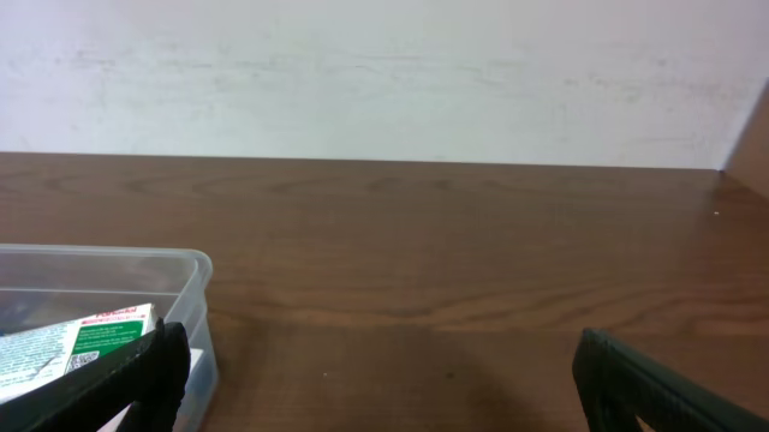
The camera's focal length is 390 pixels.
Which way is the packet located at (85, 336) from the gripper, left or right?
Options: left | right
left
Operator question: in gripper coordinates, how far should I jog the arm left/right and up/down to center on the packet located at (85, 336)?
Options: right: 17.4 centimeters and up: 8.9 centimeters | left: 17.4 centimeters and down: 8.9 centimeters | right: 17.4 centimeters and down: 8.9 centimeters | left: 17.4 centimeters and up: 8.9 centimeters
left: 17.4 centimeters and down: 8.9 centimeters
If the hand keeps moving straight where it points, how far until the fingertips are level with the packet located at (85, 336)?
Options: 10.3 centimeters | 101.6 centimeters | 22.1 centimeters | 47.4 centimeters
10.3 centimeters
